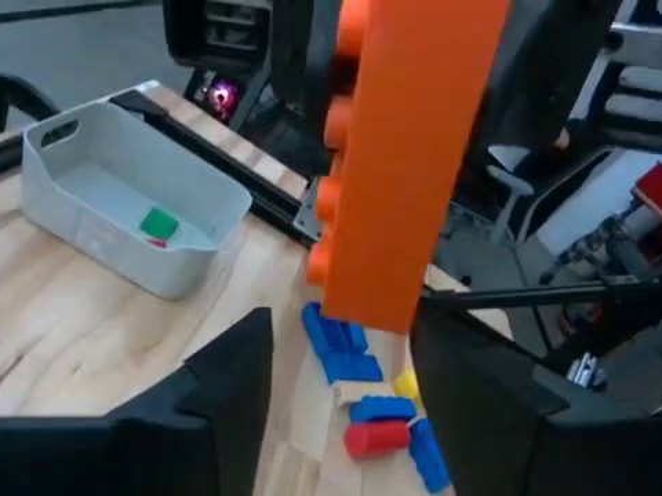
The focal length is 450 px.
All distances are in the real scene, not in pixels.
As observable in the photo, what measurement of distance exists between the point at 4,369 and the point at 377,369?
1.176 ft

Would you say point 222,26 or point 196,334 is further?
point 196,334

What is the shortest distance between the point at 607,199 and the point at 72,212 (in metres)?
3.684

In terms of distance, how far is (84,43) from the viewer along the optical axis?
2.441 m

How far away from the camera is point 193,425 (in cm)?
5.4

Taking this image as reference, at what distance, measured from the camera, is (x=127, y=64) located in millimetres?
2572

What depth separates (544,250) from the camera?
357.2 cm

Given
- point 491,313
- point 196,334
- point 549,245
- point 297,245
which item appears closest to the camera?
point 196,334

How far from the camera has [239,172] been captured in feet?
2.151

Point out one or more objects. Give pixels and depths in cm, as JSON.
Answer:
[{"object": "orange bar", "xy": [406, 152], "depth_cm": 8.4}, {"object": "small green block", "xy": [159, 222], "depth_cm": 47.7}]

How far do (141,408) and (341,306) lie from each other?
51 mm

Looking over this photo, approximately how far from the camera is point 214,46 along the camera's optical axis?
0.161 metres

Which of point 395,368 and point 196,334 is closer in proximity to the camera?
point 196,334

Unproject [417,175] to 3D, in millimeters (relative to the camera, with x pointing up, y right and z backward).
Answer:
(14, 16, -87)

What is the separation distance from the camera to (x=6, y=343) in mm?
313

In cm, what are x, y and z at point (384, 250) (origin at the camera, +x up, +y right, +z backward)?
(0.0, 1.1, -9.4)

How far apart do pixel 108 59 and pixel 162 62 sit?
1.585 feet

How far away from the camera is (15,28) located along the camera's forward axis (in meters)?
2.155
